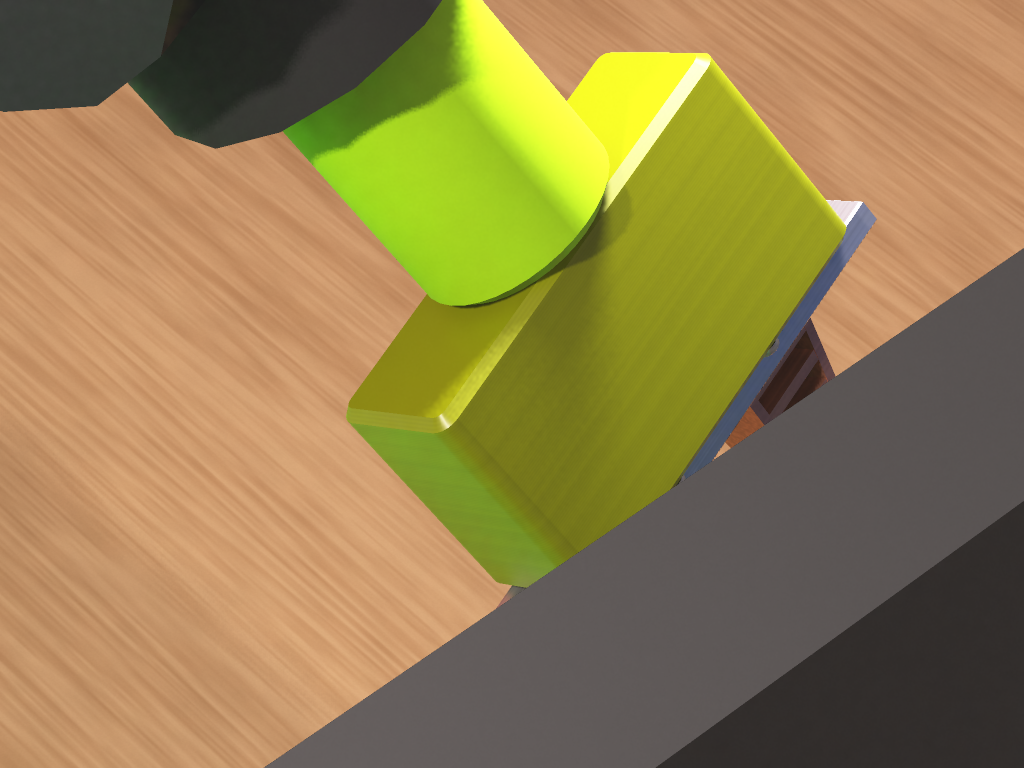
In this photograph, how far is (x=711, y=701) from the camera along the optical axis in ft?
1.10

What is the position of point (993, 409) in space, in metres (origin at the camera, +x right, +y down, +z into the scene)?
(0.040, 0.002, 0.357)

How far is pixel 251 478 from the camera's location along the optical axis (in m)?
1.91

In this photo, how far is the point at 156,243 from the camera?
79.26 inches

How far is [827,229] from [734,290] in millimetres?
26

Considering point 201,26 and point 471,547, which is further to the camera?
point 471,547

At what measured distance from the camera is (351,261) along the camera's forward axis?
2.01 m

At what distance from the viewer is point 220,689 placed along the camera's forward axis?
6.006 ft

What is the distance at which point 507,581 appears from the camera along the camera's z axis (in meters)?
0.81

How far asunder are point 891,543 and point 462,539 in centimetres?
46.0

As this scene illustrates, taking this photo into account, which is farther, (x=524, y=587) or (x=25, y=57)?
(x=524, y=587)

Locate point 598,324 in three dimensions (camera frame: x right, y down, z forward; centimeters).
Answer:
(1.6, -1.1, 78.7)

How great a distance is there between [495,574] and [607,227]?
7.2cm

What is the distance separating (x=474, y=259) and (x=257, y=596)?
1104 mm

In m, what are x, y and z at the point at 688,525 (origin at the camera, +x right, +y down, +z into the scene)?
(0.014, 0.011, 0.348)

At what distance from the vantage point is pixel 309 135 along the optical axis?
76.1cm

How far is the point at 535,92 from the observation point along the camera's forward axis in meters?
0.77

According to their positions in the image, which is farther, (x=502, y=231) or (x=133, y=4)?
(x=502, y=231)

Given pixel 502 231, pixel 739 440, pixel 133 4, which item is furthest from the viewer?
pixel 739 440

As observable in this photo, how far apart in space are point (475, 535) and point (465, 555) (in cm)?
108.6

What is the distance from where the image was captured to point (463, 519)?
79.6 cm

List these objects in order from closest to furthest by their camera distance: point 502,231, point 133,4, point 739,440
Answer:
point 133,4, point 502,231, point 739,440

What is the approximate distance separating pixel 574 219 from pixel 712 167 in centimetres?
3.8
